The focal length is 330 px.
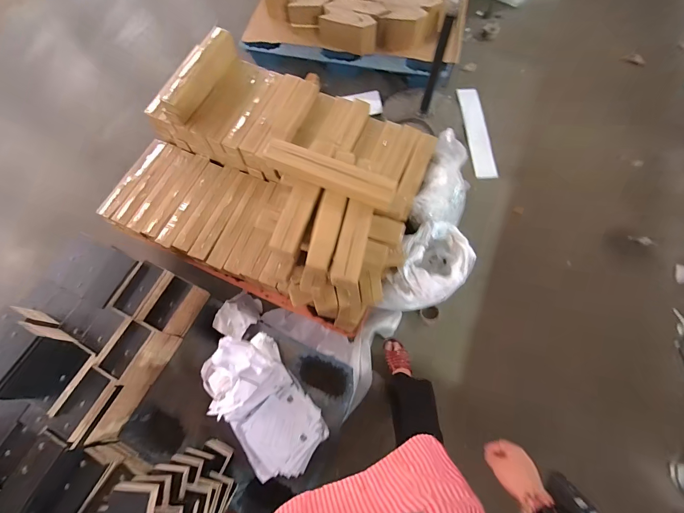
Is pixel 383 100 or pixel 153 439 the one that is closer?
pixel 153 439

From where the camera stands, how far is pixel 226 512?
1052 millimetres

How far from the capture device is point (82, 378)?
102.8cm

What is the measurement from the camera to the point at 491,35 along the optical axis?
1956mm

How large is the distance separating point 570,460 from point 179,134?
2.015 meters

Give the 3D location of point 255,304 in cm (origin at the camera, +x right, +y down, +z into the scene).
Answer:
(-37.9, 20.9, 143.6)

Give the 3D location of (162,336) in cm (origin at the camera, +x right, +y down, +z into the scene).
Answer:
(-64.2, 28.7, 117.8)

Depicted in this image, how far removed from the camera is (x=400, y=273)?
1.134 m

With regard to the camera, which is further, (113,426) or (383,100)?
(383,100)

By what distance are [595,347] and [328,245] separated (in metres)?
0.982

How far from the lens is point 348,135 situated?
1391 millimetres

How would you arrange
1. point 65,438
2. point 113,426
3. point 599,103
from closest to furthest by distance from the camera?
point 65,438, point 113,426, point 599,103

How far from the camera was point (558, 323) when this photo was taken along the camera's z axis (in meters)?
1.266

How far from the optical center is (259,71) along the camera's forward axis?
1407 millimetres

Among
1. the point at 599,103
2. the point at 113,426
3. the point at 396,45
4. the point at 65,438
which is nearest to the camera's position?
the point at 65,438

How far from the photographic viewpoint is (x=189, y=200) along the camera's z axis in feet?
4.591

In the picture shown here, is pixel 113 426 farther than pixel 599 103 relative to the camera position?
No

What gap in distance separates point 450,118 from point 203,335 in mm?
1646

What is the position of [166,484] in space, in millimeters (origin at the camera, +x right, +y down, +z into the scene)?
(-447, 581, 840)

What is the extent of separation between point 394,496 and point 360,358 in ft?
2.108

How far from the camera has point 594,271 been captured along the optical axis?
1236 millimetres

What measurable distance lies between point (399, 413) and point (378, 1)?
192.8 centimetres

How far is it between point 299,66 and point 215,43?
0.698 m
